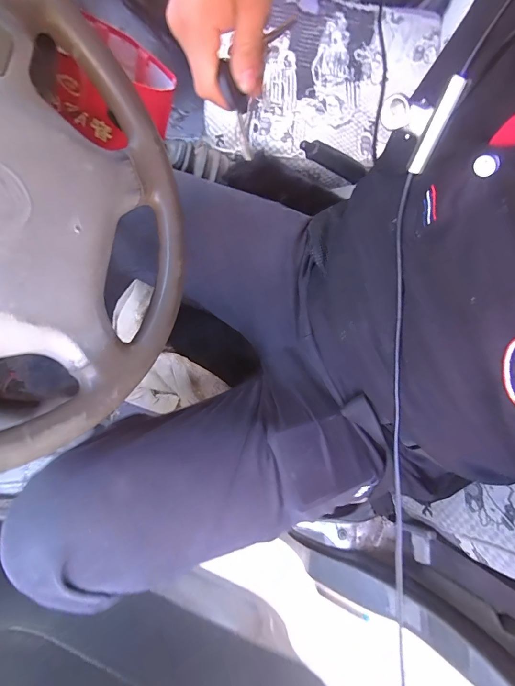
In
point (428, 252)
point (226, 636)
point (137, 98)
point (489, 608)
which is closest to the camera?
point (428, 252)

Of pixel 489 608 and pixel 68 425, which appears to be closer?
pixel 68 425

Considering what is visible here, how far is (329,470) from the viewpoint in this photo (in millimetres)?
344

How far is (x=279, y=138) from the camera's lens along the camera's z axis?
63.3 cm

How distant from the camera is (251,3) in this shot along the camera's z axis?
239 millimetres

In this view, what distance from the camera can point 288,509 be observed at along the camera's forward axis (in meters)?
0.32

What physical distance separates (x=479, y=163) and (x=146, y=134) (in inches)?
10.93

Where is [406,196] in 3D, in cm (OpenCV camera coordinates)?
(10.3, -10.2, 23.8)

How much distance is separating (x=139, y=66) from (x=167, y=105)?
0.369ft

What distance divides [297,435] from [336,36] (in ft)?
2.61

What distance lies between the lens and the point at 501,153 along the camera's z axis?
6.47 inches

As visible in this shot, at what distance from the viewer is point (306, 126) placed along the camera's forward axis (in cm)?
63.8

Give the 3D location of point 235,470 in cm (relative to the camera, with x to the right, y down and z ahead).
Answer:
(-2.0, 11.3, 30.6)

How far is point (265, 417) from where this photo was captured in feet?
1.17

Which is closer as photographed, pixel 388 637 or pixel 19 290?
pixel 19 290

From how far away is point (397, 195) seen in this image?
25.3 cm

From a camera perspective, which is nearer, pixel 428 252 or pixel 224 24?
pixel 428 252

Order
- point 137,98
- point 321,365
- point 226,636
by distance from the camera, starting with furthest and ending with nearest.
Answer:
point 226,636 > point 321,365 > point 137,98

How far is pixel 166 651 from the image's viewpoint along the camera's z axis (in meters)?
0.53

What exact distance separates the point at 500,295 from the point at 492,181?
58mm

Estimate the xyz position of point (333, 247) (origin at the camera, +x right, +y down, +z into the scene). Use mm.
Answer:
(87, -109, 394)

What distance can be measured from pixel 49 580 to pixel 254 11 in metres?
0.43

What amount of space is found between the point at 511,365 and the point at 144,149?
0.33m
